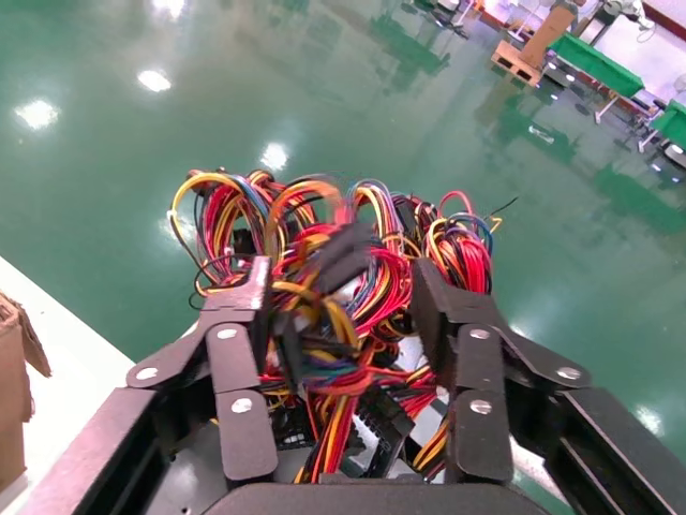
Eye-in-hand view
What's farther from the viewpoint: the surface at [302, 78] or the surface at [15, 109]?
Answer: the surface at [302, 78]
Report the depth difference of the surface at [482, 38] with respect to the surface at [0, 206].
Answer: 316 centimeters
distance from camera to the surface at [588, 67]?
Answer: 417 centimeters
If I drew a straight line from the surface at [301, 102] to the surface at [489, 71], how long would it be?
Answer: 219 centimeters
Estimate the distance from the camera to the surface at [301, 102].
Answer: 236 centimeters
Distance between the surface at [588, 67] and the surface at [0, 206] please
Answer: 450 centimeters
How far does the camera sit from the surface at [489, 71]?
Answer: 388 centimeters
